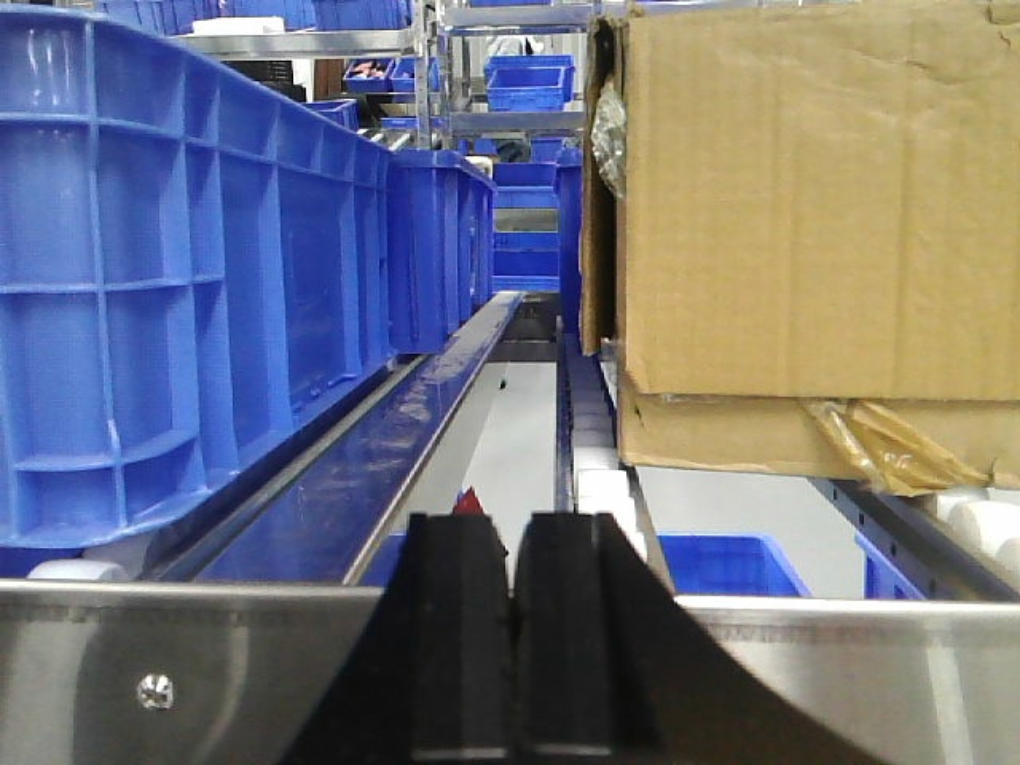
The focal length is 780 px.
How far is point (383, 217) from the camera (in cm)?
59.9
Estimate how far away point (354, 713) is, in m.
0.074
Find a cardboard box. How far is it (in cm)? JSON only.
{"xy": [808, 243], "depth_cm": 32.3}
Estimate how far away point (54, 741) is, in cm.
15.0
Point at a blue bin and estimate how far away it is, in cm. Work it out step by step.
Pixel: (196, 290)
Edges: (196, 54), (196, 506)
Size in the image = 506 - 54 = 452 px
True size: about 16.1 cm
Depth = focal length * true size / size in the image = 780 * 16.1 / 452 = 27.8 cm
